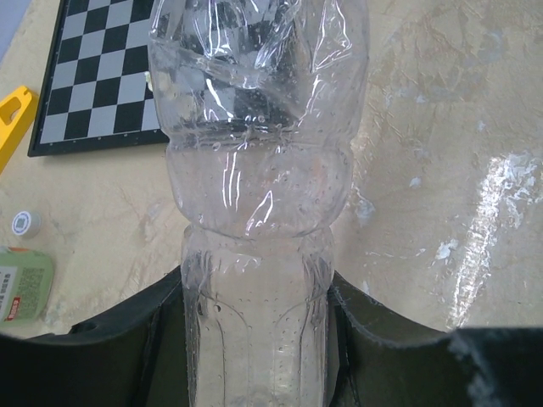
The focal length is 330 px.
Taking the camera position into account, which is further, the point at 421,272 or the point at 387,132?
the point at 387,132

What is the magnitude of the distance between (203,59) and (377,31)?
0.293m

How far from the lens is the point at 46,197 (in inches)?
15.46

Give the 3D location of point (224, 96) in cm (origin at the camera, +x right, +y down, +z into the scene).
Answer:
(-1.3, -2.7, 8.0)

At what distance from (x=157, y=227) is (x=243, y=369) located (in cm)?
27.5

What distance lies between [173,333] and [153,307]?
1.0 centimetres

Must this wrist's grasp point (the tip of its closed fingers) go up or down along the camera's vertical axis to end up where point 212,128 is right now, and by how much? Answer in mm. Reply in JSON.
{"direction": "up", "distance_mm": 44}

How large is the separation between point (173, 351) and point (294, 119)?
2.77 inches

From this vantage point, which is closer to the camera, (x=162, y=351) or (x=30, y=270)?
(x=162, y=351)

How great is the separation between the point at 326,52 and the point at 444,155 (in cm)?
22.8

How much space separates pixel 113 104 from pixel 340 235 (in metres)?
0.287

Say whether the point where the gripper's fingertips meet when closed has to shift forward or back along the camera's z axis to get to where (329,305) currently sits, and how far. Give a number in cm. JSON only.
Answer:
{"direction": "back", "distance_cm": 5.8}

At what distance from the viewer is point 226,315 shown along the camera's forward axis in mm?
85

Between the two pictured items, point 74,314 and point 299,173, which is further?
point 74,314

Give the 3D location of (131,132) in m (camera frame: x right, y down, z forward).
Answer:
(-0.154, -0.078, 0.349)

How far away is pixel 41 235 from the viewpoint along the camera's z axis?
381 millimetres

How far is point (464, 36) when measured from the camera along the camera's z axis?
0.291 metres

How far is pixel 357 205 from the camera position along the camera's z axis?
284 millimetres

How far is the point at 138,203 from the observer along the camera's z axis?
351 millimetres

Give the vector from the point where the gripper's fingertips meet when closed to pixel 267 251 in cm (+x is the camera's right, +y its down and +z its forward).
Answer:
(0.6, -1.3, -6.6)

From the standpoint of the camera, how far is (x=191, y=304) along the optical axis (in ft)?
0.349

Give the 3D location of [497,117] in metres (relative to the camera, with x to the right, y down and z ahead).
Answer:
(0.181, -0.073, 0.268)

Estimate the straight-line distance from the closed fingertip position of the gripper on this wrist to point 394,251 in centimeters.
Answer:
15.8

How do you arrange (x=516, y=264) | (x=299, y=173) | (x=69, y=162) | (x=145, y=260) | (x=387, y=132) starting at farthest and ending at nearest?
1. (x=69, y=162)
2. (x=145, y=260)
3. (x=387, y=132)
4. (x=516, y=264)
5. (x=299, y=173)

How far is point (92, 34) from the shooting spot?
1.325ft

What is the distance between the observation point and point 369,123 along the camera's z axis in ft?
0.978

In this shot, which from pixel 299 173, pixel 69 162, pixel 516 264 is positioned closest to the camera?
pixel 299 173
